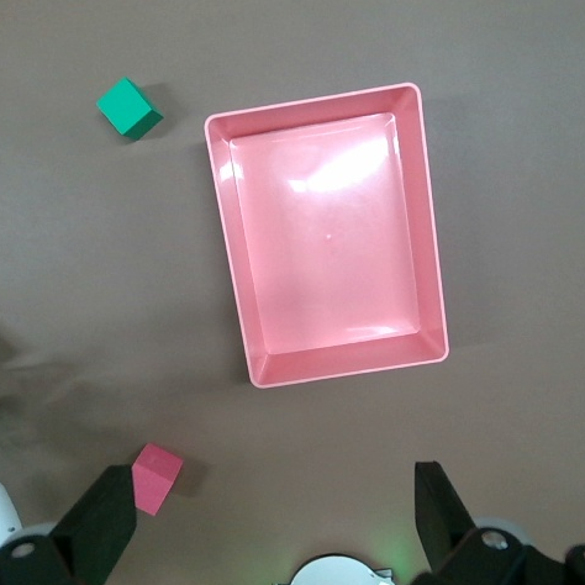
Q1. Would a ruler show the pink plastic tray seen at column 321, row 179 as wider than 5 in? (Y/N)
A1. Y

